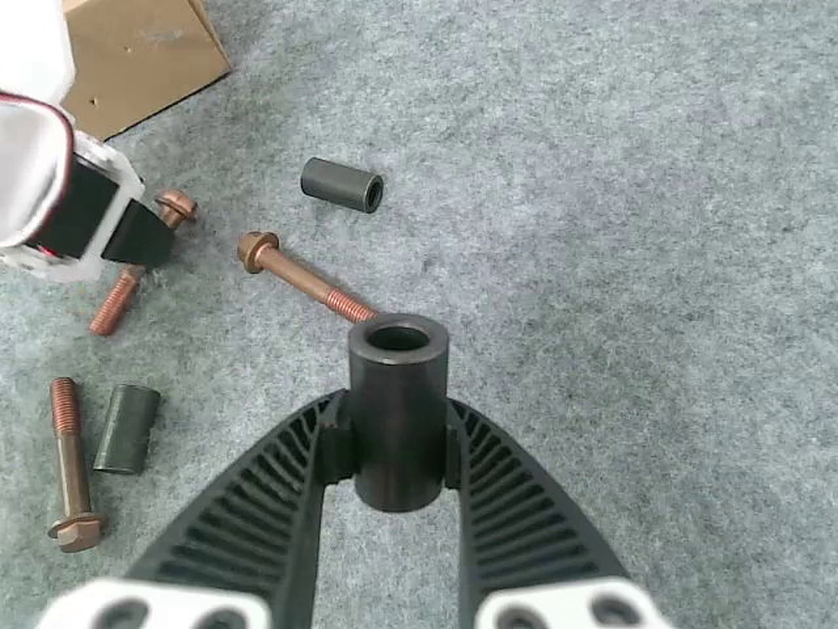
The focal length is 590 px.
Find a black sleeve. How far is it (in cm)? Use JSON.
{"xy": [396, 374], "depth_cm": 11.1}
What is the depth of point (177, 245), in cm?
28.4
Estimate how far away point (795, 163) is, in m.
0.252
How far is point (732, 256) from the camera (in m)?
0.242
